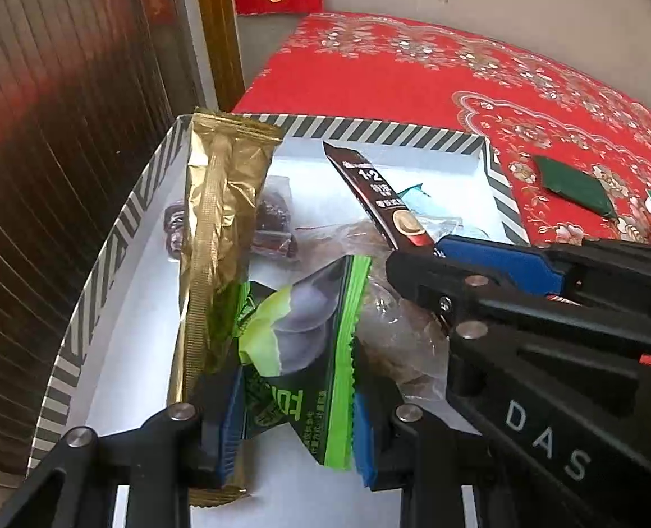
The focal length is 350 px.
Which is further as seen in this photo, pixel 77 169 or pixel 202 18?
pixel 202 18

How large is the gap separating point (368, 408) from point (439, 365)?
0.188 ft

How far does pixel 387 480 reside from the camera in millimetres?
65

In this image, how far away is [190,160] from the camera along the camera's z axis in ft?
0.484

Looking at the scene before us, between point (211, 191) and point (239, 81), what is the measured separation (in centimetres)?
64.1

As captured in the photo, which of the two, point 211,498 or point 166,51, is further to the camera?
point 166,51

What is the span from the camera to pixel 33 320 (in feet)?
0.953

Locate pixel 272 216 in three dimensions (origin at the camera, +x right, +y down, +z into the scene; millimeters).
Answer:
(-27, -24, 172)

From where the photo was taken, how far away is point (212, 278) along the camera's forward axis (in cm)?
13.1

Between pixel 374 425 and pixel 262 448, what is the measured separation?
0.278 feet

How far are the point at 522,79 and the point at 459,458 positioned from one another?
520mm

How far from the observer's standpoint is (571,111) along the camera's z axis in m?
0.356

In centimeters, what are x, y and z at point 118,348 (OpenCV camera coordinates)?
(-11.0, 4.6, 15.7)

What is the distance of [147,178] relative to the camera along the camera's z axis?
186 millimetres

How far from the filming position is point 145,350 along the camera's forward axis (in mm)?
159

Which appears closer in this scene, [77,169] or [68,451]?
[68,451]

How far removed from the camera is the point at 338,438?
3.53 inches

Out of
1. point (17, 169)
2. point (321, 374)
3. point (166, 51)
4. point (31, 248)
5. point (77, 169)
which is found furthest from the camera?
point (166, 51)

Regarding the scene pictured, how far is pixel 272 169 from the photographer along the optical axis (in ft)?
0.766

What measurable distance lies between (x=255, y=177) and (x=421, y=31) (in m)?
0.508

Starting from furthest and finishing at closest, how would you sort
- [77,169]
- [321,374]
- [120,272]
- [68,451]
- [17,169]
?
[77,169] → [17,169] → [120,272] → [321,374] → [68,451]

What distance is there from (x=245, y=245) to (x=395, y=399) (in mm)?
93

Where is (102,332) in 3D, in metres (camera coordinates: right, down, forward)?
(-0.115, 0.036, 0.150)
